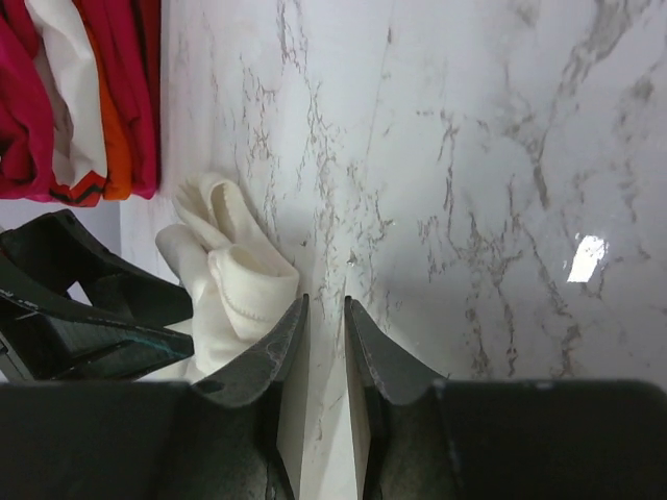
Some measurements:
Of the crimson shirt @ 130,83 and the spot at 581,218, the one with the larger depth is the crimson shirt @ 130,83.
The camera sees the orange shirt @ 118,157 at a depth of 15.2 inches.
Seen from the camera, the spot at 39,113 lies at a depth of 13.3 inches.
